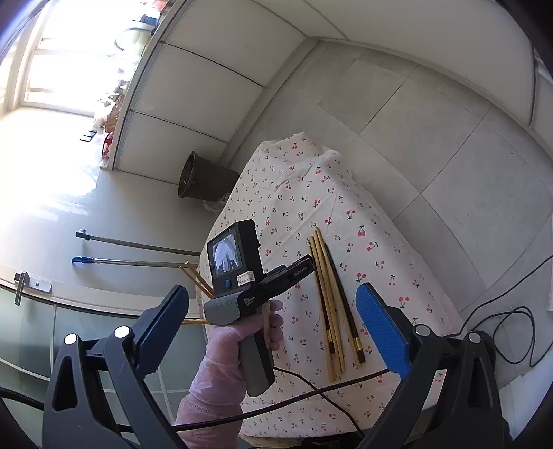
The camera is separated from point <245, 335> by 21.6 cm.
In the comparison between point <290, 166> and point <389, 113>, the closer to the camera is point <290, 166>.
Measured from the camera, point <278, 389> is 35.1 cm away.
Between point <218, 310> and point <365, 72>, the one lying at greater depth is point <365, 72>.
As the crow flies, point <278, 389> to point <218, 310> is 28.3 cm.
